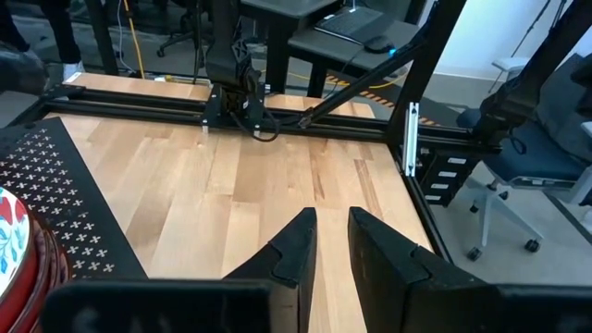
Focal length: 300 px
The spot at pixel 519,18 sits 291.3 cm from the camera.
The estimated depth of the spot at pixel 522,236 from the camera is 169.1 cm.
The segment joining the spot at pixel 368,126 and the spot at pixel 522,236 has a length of 154.0 cm.
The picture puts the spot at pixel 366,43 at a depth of 101.6 cm.
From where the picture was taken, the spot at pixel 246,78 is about 57.7 cm away.
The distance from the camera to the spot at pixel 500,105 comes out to 67.2 cm.
